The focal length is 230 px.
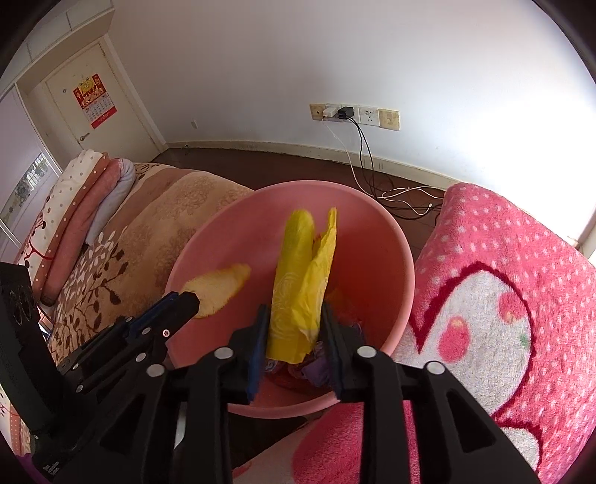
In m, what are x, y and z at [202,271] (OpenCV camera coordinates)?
(-0.106, 0.021, 0.245)

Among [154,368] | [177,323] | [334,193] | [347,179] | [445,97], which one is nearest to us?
[154,368]

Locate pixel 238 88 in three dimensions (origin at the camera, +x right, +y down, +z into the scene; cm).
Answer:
(-33.7, -96.7, 106.8)

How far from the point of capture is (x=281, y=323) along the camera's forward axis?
0.10m

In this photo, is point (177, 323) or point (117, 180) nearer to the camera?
point (177, 323)

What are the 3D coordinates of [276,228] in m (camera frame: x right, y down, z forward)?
(-0.023, -0.029, 0.275)

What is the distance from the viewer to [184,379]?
0.06 metres

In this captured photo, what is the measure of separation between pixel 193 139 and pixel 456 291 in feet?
7.88

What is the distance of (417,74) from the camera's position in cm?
52.2

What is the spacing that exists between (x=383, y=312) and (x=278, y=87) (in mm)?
1168

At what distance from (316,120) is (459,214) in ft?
3.36

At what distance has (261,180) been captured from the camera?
124.5 centimetres

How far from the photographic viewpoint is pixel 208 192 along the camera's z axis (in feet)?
1.01

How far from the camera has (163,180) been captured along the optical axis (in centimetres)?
37.7

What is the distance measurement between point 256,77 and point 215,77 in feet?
1.24

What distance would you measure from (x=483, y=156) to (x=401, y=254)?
2.725 ft

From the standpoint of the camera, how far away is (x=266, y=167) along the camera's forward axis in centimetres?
131.0

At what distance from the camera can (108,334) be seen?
121 millimetres

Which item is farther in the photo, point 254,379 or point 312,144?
point 312,144

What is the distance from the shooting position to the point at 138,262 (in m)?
0.26

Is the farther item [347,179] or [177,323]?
[347,179]

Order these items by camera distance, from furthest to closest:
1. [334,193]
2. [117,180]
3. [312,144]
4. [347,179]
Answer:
[312,144] > [347,179] > [117,180] > [334,193]
